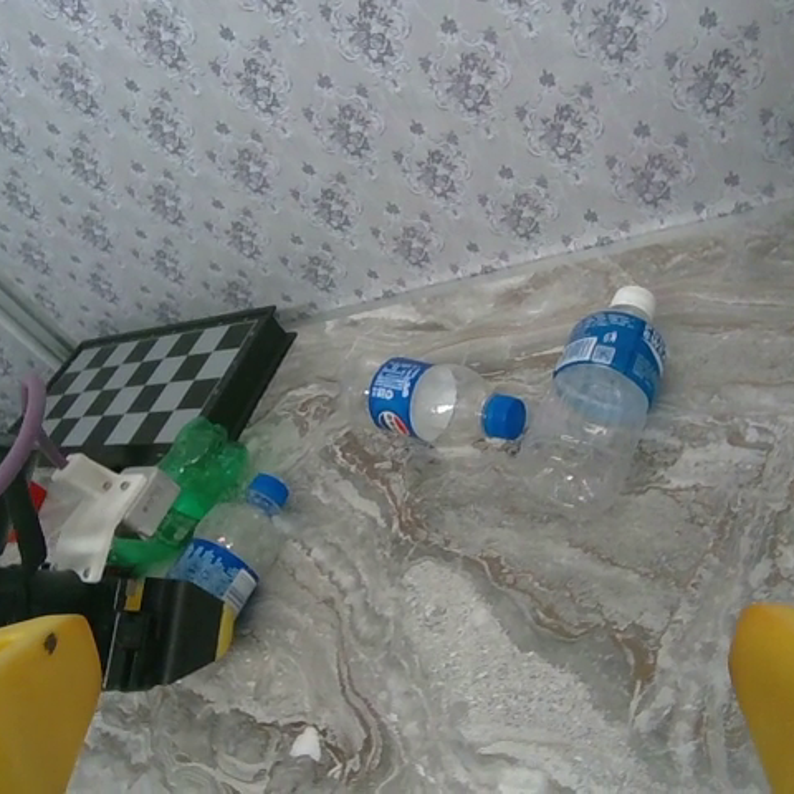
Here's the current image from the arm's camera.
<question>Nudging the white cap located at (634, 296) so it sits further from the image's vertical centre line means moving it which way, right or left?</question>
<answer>right</answer>
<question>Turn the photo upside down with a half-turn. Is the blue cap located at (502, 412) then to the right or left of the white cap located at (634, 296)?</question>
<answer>right</answer>
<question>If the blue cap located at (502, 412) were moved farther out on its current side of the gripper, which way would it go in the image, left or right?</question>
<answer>right</answer>
